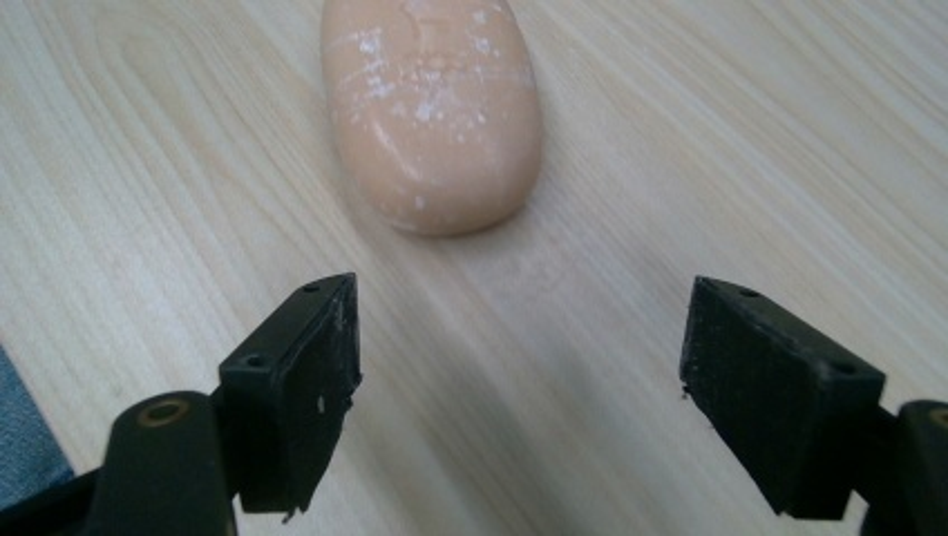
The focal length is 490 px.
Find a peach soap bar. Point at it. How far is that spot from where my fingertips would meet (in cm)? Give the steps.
Where the fingertips would meet: at (511, 296), depth: about 11.2 cm
Peach soap bar: at (432, 106), depth: about 12.2 cm
Forward = object depth - fingertip depth = 12.2 - 11.2 = 1.0 cm
Right of the fingertips: about -1.9 cm
Down from the fingertips: about -4.7 cm
Distance = sqrt(forward^2 + right^2 + down^2) = sqrt(1.0^2 + (-1.9)^2 + (-4.7)^2) = 5.2 cm
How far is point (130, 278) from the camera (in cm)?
13.3
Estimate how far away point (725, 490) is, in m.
0.129
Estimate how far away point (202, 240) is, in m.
0.137
